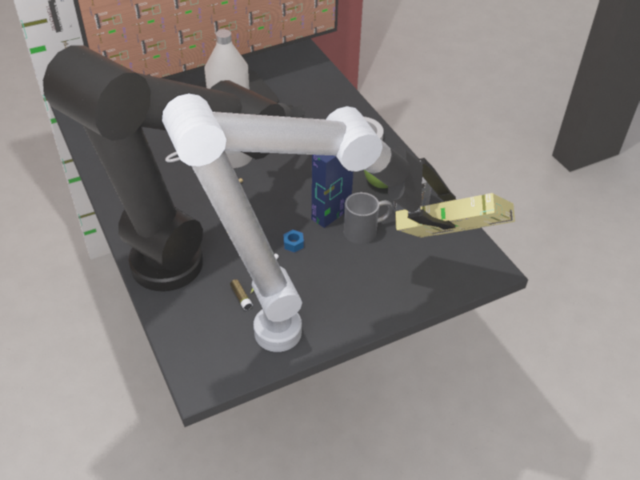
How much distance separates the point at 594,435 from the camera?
191.5 centimetres

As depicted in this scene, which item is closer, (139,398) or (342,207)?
(342,207)

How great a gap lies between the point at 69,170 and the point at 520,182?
146.4 cm

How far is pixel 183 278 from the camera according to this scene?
142.8 cm

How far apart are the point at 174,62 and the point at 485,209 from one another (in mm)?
836

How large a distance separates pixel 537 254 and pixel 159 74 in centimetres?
128.5

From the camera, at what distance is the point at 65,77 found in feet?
3.571

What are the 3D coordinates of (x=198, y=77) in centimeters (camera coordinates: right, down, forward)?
(-31.2, -41.6, 193.5)

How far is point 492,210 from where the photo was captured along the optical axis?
1.260 meters

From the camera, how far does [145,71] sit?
169.8 centimetres

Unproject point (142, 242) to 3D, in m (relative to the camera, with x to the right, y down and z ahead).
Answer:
(-0.322, 0.004, 1.373)

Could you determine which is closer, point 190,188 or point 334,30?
point 190,188

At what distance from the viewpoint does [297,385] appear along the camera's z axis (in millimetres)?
2003

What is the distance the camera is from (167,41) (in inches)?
66.01

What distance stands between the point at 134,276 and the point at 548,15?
258.9 centimetres

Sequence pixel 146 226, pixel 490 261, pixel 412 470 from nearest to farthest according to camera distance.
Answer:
1. pixel 146 226
2. pixel 490 261
3. pixel 412 470

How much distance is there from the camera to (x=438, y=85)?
297.4cm
